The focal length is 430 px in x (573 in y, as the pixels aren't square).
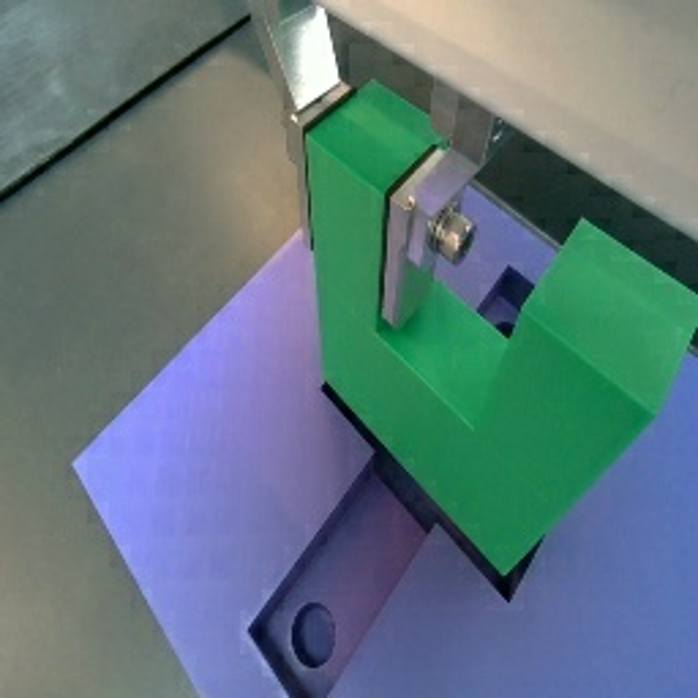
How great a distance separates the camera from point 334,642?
0.600 ft

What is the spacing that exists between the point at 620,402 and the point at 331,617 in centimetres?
14.3

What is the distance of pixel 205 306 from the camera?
0.951 feet

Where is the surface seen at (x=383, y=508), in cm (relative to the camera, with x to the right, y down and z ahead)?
(2.0, 5.7, 20.1)

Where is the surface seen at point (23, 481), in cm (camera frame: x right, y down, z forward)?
(-18.5, 5.8, 24.5)

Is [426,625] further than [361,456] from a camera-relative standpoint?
No

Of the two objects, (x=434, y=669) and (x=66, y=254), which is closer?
(x=434, y=669)

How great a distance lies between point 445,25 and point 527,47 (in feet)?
0.05

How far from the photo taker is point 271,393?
0.20 meters

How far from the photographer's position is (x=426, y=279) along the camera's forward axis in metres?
0.14

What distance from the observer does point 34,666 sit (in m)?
0.21

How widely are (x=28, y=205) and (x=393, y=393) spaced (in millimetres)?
333

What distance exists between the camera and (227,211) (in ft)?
1.06

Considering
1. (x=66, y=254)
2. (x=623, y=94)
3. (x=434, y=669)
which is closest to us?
(x=623, y=94)

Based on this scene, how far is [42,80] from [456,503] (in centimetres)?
39.6

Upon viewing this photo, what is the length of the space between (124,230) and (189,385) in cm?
16.6

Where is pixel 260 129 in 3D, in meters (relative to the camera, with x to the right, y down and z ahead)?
(-0.068, -0.139, 0.358)

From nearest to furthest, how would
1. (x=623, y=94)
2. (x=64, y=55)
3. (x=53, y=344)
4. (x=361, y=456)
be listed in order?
(x=623, y=94) < (x=361, y=456) < (x=53, y=344) < (x=64, y=55)

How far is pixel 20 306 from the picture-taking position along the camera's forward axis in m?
0.29

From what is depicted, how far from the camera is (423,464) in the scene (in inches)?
6.52

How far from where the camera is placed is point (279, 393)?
0.20 m

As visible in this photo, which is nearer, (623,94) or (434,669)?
(623,94)

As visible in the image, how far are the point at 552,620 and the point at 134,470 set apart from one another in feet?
0.59
